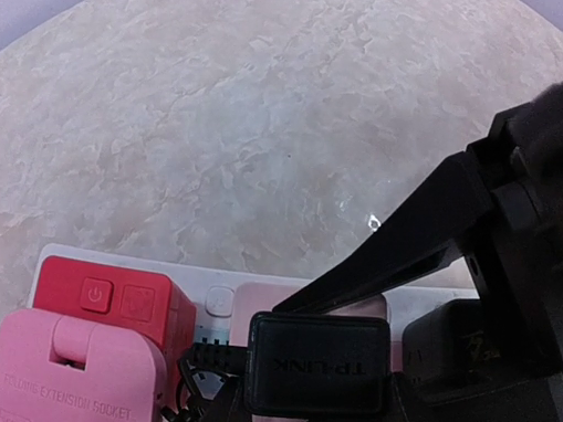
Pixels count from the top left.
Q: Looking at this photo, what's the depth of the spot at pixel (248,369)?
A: about 9 cm
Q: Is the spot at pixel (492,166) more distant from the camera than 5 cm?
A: yes
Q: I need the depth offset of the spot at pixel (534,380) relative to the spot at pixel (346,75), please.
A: about -25 cm
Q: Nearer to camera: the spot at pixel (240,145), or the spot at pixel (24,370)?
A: the spot at pixel (24,370)
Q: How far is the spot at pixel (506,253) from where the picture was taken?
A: about 9 cm
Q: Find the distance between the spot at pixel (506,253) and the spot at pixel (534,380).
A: about 3 cm
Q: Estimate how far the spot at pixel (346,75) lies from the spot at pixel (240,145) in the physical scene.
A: about 12 cm
